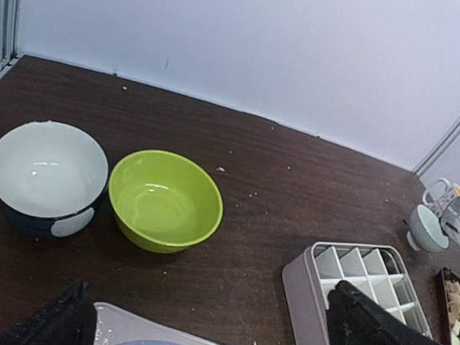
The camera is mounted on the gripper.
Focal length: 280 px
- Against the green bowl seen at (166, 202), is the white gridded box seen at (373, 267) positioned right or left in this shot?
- Right.
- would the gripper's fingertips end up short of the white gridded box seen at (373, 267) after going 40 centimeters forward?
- No.
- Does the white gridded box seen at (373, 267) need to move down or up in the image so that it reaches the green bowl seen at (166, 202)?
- Up.
